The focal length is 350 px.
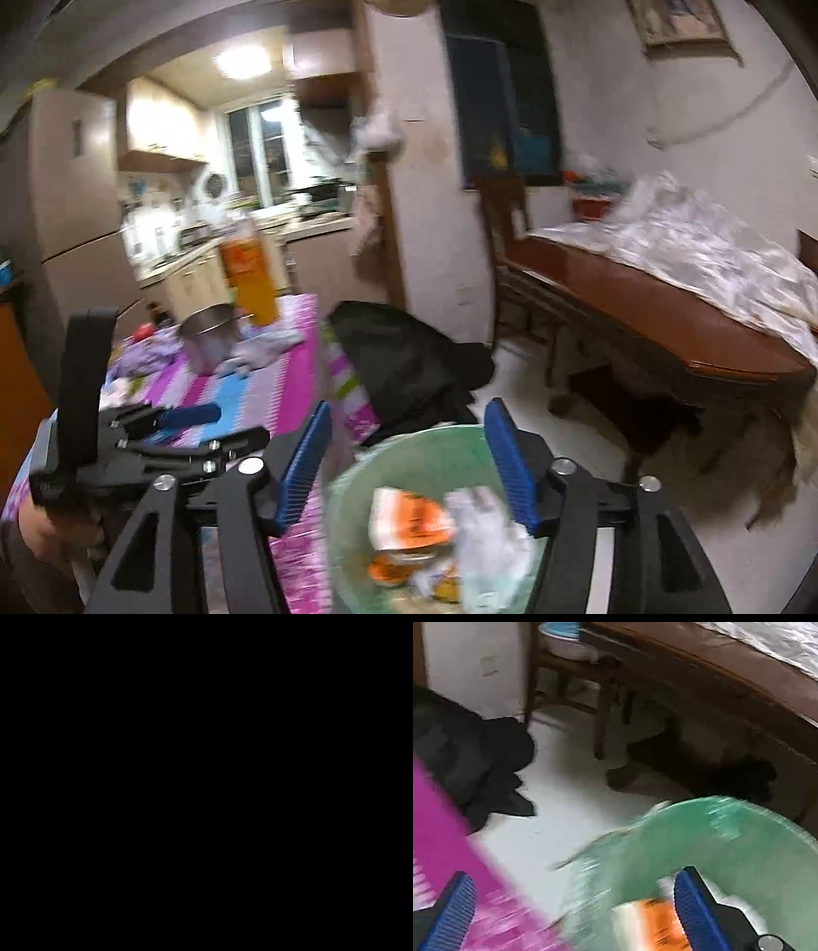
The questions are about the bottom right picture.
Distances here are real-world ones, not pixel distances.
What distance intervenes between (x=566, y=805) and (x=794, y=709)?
3.145 ft

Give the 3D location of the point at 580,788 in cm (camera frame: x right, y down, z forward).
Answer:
(-14.2, 0.8, 140.6)

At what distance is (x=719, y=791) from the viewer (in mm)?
1180

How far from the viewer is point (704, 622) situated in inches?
32.14

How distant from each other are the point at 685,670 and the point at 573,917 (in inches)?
21.25

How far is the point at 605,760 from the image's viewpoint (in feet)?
5.12

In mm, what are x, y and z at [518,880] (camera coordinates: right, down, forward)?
(-304, 299, 1052)

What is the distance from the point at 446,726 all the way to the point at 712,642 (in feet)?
3.35

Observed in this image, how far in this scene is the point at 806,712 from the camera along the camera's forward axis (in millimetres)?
535

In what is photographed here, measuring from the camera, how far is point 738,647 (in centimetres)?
74.0

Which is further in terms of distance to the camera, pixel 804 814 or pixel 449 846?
pixel 804 814

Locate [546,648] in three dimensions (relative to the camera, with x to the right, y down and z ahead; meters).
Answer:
(-0.278, -0.585, 1.375)

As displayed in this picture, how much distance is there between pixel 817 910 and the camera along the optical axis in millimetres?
296

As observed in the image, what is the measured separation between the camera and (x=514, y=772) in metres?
1.39

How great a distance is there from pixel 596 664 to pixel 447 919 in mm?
1308

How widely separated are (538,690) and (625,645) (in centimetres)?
111.3

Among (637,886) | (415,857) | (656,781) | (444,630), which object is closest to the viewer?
(415,857)

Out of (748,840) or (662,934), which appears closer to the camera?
(662,934)

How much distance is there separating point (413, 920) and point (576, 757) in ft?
4.89

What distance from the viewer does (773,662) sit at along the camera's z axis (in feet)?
2.33

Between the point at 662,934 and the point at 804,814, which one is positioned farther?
the point at 804,814

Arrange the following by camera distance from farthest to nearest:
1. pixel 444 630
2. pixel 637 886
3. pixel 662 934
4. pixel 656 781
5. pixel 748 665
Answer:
pixel 656 781 > pixel 444 630 > pixel 748 665 > pixel 637 886 > pixel 662 934

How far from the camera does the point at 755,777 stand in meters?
1.27
